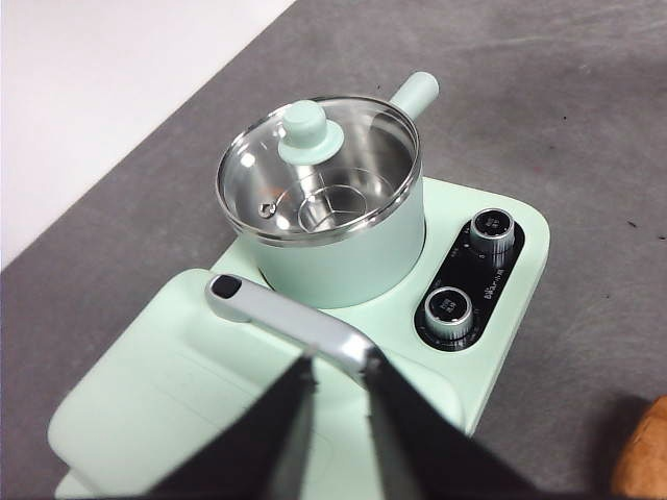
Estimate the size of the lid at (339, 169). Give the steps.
True span ≈ 15.5 cm
Endpoints: (218, 176), (419, 166)
Apparent span = √((419 − 218)² + (176 − 166)²) = 201 px
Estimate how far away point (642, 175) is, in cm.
46.7
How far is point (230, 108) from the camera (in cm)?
70.2
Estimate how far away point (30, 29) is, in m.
0.54
